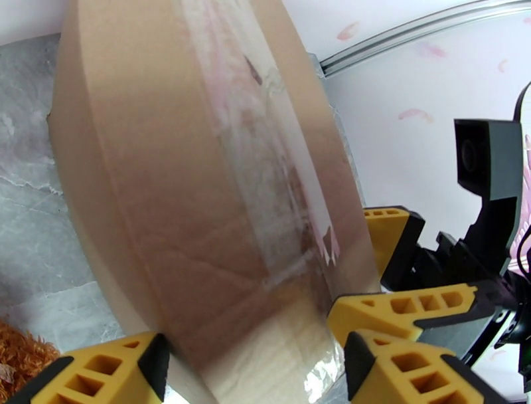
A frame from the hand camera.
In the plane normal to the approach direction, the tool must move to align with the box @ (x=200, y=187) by 0.8in to the left and 2.0in up.
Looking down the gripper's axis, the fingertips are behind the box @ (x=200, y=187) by 0.9in.
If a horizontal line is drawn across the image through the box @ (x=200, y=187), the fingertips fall below it.
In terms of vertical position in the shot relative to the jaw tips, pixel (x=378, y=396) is further down.
